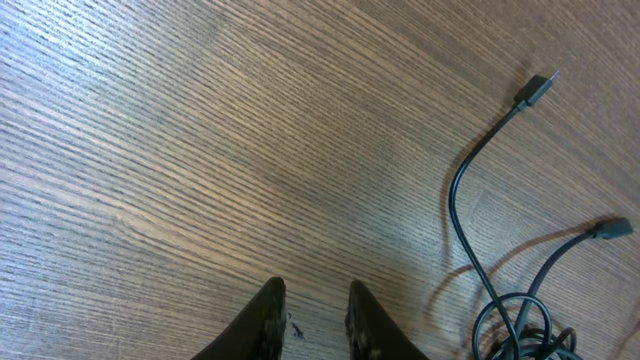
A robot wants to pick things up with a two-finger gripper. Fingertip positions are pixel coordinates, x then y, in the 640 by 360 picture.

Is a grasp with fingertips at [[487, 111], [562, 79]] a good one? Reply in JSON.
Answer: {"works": true}

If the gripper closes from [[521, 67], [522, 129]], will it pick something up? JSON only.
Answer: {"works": false, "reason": "slips"}

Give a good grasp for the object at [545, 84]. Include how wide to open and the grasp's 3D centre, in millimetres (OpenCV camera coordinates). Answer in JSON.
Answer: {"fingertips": [[512, 74], [537, 114]], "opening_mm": 31, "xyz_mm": [117, -49, 184]}

